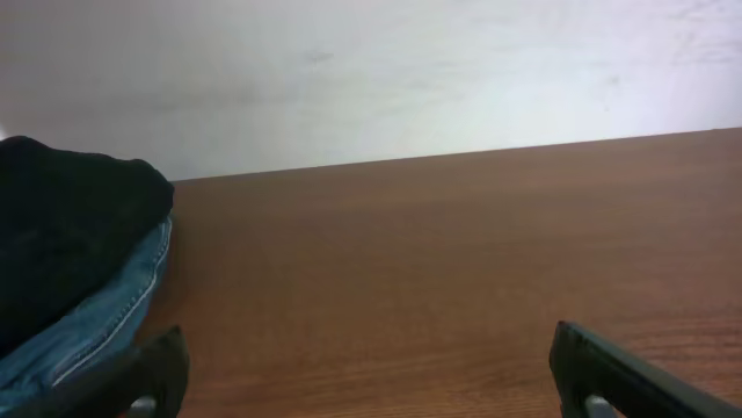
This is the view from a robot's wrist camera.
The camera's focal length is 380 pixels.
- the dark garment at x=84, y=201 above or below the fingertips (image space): above
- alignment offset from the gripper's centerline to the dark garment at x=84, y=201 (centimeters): 26 left, 7 down
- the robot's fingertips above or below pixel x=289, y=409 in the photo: above
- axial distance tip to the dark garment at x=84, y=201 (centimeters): 24
